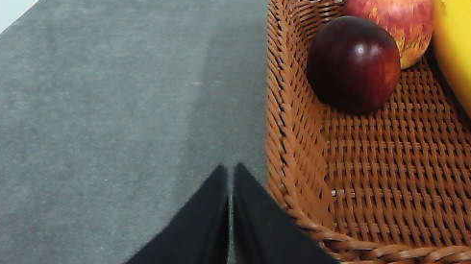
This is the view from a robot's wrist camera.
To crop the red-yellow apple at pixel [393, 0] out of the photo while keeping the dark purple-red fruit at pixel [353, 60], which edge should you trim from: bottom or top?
Top.
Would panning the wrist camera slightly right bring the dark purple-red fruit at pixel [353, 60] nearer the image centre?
Yes.
